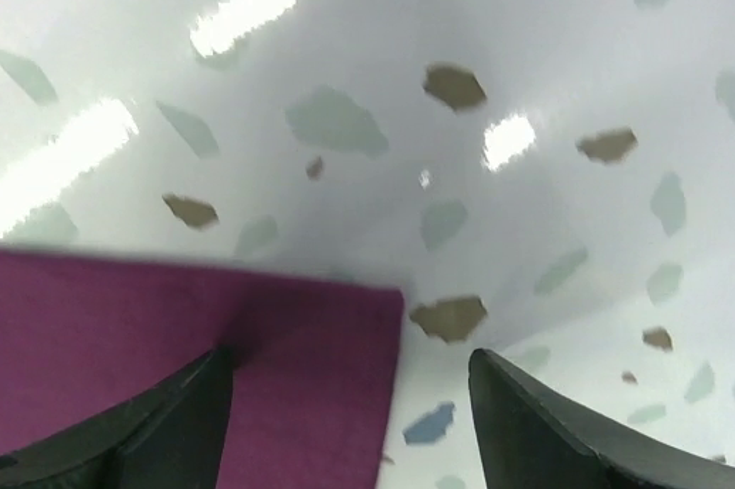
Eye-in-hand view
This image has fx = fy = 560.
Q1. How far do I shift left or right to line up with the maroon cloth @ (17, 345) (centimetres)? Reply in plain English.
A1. The left-right offset of the maroon cloth @ (17, 345) with respect to the end effector is 9.0 cm left.

